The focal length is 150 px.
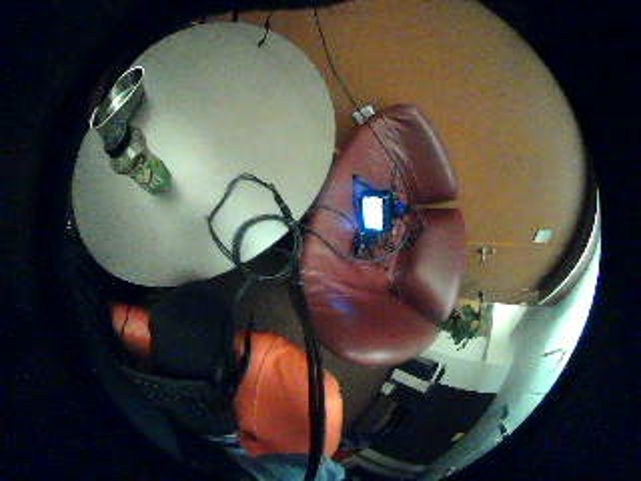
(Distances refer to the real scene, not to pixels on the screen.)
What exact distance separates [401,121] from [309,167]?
0.39 meters

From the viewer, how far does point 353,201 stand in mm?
455

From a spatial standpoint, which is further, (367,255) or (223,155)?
(367,255)

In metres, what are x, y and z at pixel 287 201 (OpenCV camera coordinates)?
(-0.090, -0.072, 0.350)

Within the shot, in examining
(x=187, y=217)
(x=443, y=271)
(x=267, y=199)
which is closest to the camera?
(x=187, y=217)

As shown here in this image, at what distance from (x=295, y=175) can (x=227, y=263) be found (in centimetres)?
25.9

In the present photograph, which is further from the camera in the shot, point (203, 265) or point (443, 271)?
point (443, 271)

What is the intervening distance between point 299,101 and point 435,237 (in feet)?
2.15

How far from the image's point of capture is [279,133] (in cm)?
33.2

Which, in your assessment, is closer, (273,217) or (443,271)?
(273,217)

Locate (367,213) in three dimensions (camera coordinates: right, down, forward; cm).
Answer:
(12.5, -5.4, 43.6)

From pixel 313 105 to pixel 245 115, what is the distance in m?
0.21

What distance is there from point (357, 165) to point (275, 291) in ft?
2.88

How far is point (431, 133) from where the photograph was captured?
39.0 centimetres

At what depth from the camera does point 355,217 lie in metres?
0.46

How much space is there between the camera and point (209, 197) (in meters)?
0.26

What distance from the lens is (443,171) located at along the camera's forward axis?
432 mm

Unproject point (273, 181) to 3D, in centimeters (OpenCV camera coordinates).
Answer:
(-12.1, -11.7, 33.1)

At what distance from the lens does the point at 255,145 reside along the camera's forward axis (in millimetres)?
304

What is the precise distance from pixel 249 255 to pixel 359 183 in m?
0.37

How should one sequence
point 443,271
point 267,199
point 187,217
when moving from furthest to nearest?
1. point 443,271
2. point 267,199
3. point 187,217

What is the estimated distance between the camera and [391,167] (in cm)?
51.4

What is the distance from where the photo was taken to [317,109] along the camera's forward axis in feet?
1.27
